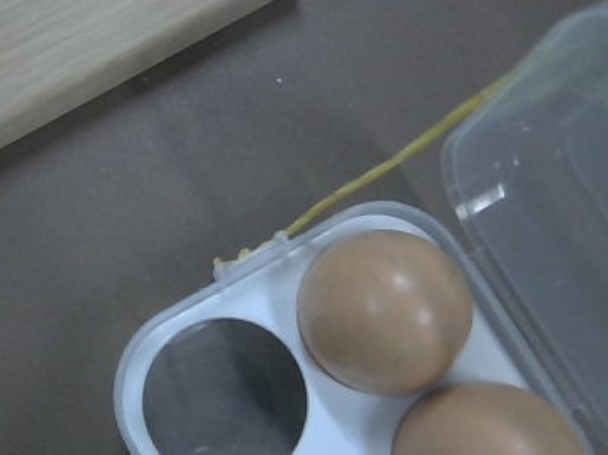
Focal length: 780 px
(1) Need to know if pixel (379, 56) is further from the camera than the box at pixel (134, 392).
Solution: Yes.
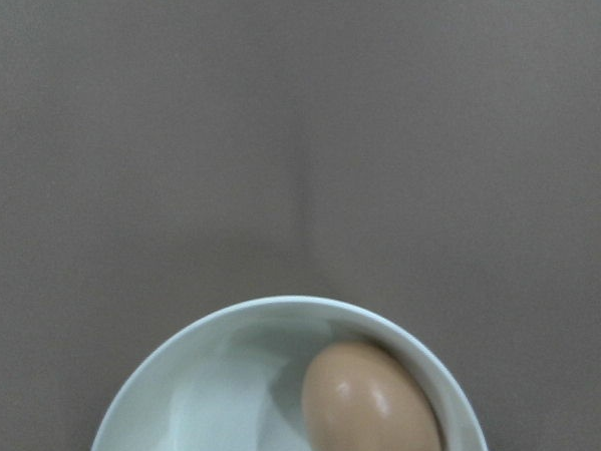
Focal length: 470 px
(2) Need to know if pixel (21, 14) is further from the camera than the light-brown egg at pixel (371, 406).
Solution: Yes.
